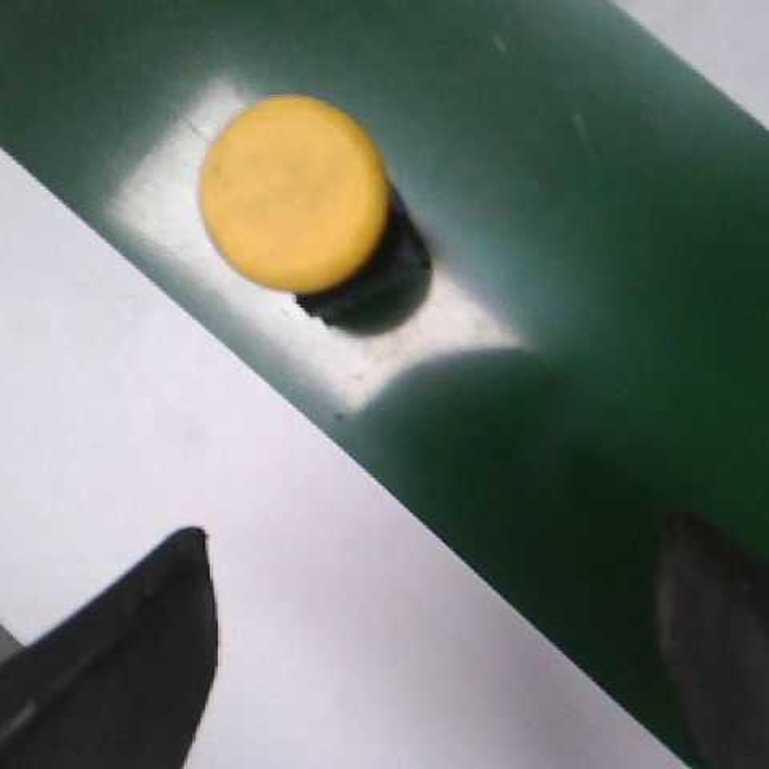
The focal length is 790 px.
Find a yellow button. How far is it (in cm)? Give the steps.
Pixel: (295, 188)
Opposite edges: (208, 150), (380, 236)
Size in pixels = √((380 − 208)² + (236 − 150)²) = 192 px
Actual size ≈ 4.3 cm
Depth = focal length × actual size / size in pixels = 790 × 4.3 / 192 = 17.7 cm
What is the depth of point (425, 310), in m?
0.227
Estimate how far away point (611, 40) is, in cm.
22.2
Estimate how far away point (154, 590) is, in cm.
9.4
